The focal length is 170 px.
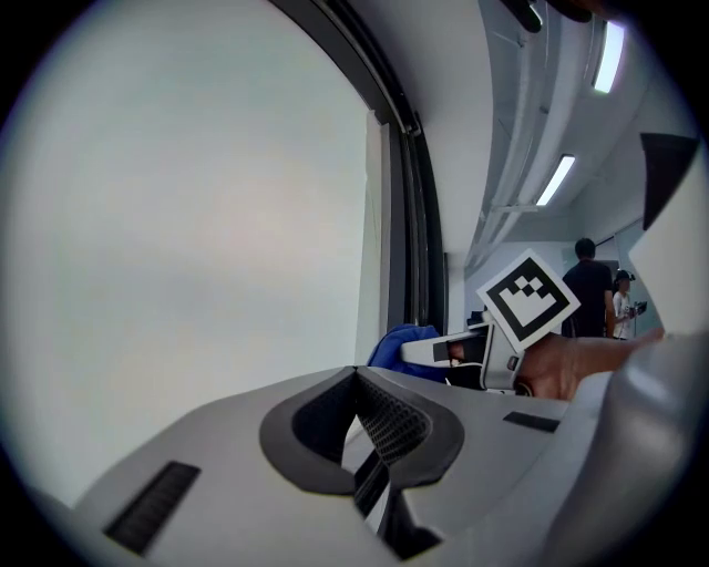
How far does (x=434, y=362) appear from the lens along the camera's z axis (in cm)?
14.9

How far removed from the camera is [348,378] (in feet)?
0.31

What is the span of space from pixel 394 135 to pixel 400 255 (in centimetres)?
35.5

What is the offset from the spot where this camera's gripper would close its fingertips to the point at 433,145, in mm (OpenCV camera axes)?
(289, -585, 390)

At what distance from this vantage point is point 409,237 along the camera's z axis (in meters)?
0.33

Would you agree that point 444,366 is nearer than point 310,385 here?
No

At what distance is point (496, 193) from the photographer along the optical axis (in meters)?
0.91

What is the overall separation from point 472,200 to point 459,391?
110.2cm

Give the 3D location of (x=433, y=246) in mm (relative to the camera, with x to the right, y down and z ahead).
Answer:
(164, -79, 331)

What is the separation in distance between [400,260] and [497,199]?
1339 millimetres

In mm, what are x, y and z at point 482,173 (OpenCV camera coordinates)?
(581, -511, 578)

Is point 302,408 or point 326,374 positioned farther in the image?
point 326,374

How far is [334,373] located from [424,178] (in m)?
0.44

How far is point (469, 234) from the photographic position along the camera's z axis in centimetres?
122.6

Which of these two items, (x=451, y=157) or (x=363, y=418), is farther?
(x=451, y=157)

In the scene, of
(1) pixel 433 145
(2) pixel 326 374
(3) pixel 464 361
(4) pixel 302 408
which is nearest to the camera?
(4) pixel 302 408

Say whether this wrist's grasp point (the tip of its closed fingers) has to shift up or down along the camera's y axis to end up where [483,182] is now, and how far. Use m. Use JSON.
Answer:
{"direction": "up", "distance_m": 0.555}

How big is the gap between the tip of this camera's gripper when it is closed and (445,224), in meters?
1.30

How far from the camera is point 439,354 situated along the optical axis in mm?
147

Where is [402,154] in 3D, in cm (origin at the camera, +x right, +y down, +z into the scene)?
(11.8, -33.0, 35.6)

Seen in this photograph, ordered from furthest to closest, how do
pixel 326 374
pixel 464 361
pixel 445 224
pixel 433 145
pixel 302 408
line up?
1. pixel 445 224
2. pixel 433 145
3. pixel 464 361
4. pixel 326 374
5. pixel 302 408

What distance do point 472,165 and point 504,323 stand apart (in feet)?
2.65

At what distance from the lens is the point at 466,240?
4.498 feet

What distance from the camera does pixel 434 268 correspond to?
0.33 metres

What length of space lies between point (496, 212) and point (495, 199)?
223 millimetres

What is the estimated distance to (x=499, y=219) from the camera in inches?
50.10

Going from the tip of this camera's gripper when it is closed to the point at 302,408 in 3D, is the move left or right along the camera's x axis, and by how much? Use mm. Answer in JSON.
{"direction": "left", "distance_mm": 30}
